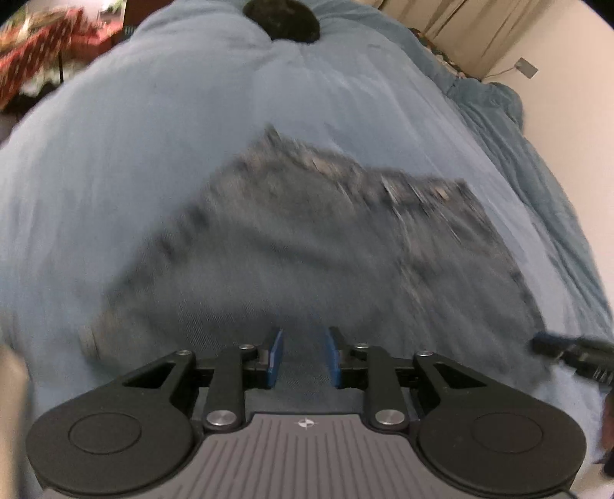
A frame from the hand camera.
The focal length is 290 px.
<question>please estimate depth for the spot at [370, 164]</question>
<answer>Approximately 0.388 meters</answer>
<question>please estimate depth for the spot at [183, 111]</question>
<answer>Approximately 0.317 meters</answer>
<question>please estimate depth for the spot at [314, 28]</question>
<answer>Approximately 0.807 meters</answer>
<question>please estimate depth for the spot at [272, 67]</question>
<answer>Approximately 0.493 meters</answer>
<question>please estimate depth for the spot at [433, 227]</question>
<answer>Approximately 0.359 meters</answer>
